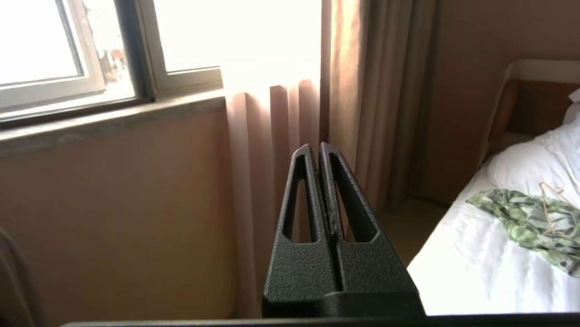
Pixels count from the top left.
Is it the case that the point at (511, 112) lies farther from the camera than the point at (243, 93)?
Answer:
Yes
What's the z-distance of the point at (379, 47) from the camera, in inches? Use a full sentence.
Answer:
The point at (379, 47) has a depth from the camera of 47.1 in.
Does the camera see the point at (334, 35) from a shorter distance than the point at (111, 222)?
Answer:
No
